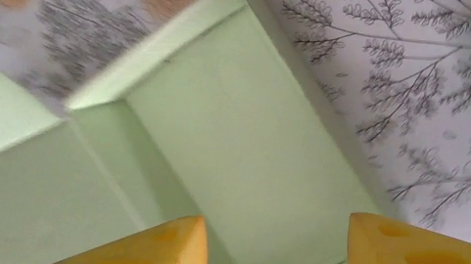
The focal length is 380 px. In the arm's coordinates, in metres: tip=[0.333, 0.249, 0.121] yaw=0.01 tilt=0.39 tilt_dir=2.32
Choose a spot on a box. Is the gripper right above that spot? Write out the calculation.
Box: at (210, 121)
Going straight down, the gripper lands at: (327, 132)
Error right in the picture ≈ -0.065 m
Error up in the picture ≈ 0.000 m
Picture right, in the arm's axes = (cos(yaw), sin(yaw)) = (cos(0.01), sin(0.01)) = (1.000, 0.010)
Picture up, in the arm's axes = (-sin(yaw), cos(yaw)) = (-0.010, 1.000)
Move = error right × picture right + error up × picture up = -0.065 × (1.000, 0.010) + 0.000 × (-0.010, 1.000) = (-0.065, -0.001) m
Target = tip + move = (0.333, 0.249) + (-0.065, -0.001) = (0.268, 0.248) m
Length of the move = √((-0.065)² + (-0.001)²) = 0.065 m
Lined up (within 0.02 m)? 0.065 ≥ 0.02, so no
